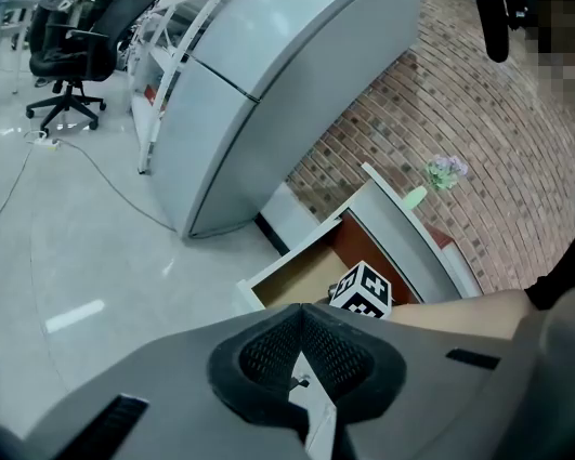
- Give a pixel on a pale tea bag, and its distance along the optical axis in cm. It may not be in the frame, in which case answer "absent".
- absent
- What's the z-distance of pixel <357, 318> from the camera?
- 8 cm
- Locate a brick wall and estimate the distance from the camera (cm). It may not be in the frame, in which case answer "absent".
- <408, 101>, 59 cm
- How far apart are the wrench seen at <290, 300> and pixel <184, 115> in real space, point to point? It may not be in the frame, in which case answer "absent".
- absent
